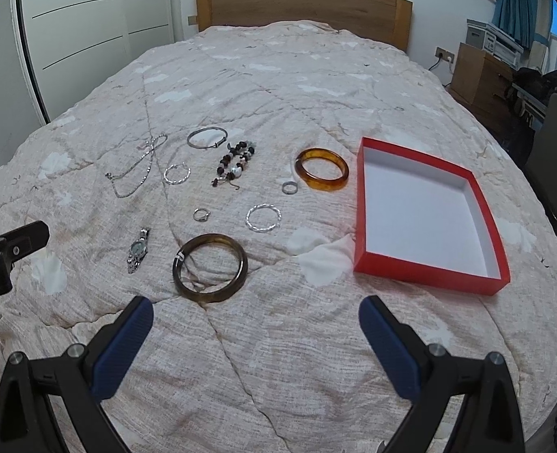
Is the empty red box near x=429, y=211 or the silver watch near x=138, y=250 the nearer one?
Should be the silver watch.
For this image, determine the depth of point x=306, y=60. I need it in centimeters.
Looks like 82 centimeters.
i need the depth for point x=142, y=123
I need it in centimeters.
Estimated at 42 centimeters.
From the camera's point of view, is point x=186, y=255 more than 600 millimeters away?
No.
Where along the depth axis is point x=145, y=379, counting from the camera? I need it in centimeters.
About 16 centimeters from the camera.
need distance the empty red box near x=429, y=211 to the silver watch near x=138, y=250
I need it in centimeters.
Straight line: 37 centimeters.
